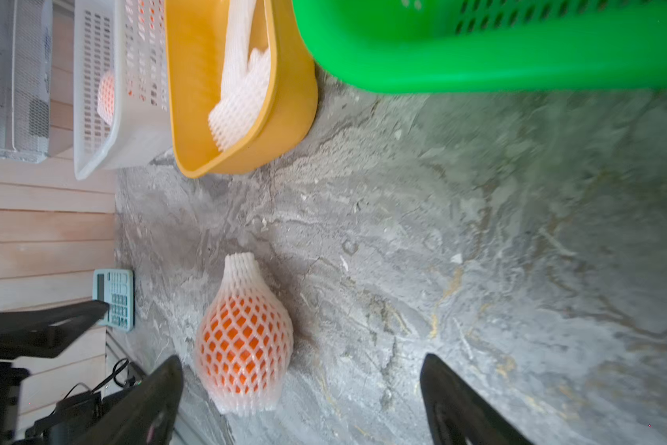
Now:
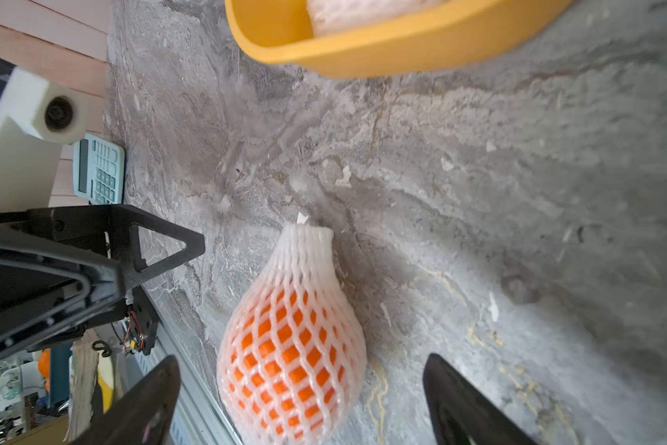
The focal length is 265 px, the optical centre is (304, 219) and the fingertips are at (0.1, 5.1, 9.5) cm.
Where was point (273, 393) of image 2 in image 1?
[228, 362]
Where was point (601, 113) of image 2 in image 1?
[344, 151]
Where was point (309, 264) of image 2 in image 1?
[239, 275]
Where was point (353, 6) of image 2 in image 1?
[230, 134]
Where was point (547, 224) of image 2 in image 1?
[347, 207]
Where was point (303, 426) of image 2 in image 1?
[247, 379]
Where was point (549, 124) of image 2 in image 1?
[331, 162]
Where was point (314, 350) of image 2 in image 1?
[247, 328]
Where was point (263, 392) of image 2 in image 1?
[223, 363]
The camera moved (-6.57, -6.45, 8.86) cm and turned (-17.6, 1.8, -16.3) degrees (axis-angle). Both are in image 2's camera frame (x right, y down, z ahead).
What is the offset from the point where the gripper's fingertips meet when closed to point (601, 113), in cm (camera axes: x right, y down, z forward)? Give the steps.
Same point in image 1: (344, 151)
Lens distortion: small
Without the rotation = (344, 151) rotated by (17.6, -1.8, 16.3) degrees = (372, 71)
Parallax in x = 372 - 601 = -229 px
Pixels from centre = 372 - 304 = 68 px
Depth = (focal length * move right - pixels from centre * move ahead) / parallax = (265 * (-6.57) - 68 * 8.86) / (-229) = (-1741.05 - 602.48) / (-229) = -2343.53 / (-229) = 10.2 cm
Right of the camera ≈ 11.5 cm
Down from the camera ≈ -3.8 cm
Offset = (right, down, depth) - fingertips = (11.5, -3.8, 10.2) - (0.1, 5.1, 9.5) = (11.4, -8.9, 0.7) cm
Between the fingers? no
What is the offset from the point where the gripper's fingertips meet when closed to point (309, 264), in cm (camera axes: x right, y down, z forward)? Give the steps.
Same point in image 1: (239, 275)
Lens distortion: small
Without the rotation = (239, 275) rotated by (17.6, -1.8, 16.3) degrees = (229, 172)
Parallax in y = 172 - 264 = -92 px
Pixels from centre = 172 - 219 = -47 px
Depth = (focal length * move down - pixels from centre * move ahead) / parallax = (265 * (-6.45) - (-47) * 8.86) / (-92) = (-1709.25 - (-416.42)) / (-92) = -1292.83 / (-92) = 14.1 cm
Right of the camera ≈ 0.3 cm
Down from the camera ≈ 2.2 cm
Offset = (right, down, depth) - fingertips = (0.3, 2.2, 14.1) - (0.1, 5.1, 9.5) = (0.2, -2.9, 4.6) cm
Between the fingers? no
